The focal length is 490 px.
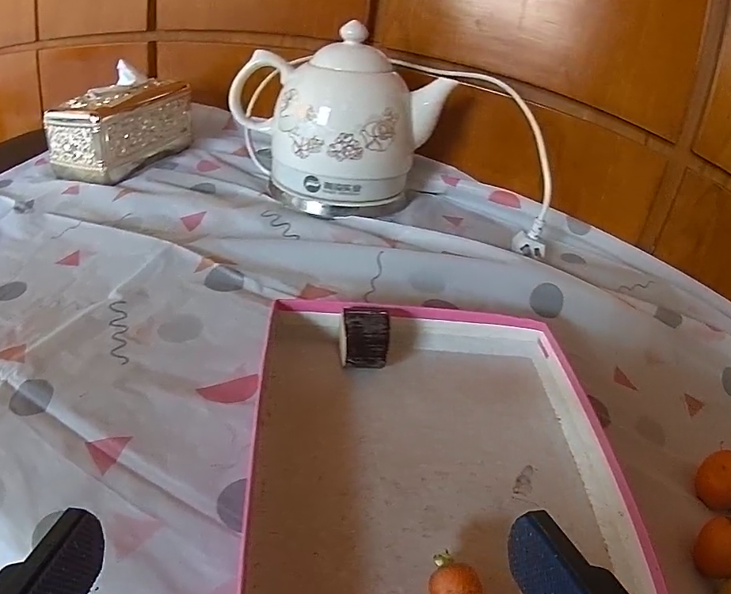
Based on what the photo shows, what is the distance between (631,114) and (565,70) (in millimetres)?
86

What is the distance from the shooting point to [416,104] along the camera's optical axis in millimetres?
471

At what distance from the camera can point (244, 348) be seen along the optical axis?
30.2cm

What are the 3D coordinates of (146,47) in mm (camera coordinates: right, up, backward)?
(-343, 431, -676)

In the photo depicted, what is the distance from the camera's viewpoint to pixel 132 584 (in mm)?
162

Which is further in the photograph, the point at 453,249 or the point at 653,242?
the point at 653,242

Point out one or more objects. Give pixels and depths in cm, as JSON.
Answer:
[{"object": "tray", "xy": [578, 407], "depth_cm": 26.8}, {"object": "kettle", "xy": [340, 134], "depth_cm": 44.2}]

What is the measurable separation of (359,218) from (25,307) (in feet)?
1.016

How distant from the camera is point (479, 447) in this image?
25.8 centimetres

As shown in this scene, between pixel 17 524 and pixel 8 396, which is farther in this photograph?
pixel 8 396

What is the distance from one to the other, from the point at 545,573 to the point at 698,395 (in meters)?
0.376

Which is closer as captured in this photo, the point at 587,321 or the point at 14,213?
the point at 587,321

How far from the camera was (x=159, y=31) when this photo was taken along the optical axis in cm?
65.4

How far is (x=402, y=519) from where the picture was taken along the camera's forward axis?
8.41 inches

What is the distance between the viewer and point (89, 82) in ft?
2.485

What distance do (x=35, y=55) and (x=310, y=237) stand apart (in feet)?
2.907

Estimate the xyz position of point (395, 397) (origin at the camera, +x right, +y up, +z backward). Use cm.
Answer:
(1.8, -5.8, -28.2)

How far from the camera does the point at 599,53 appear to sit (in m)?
0.443
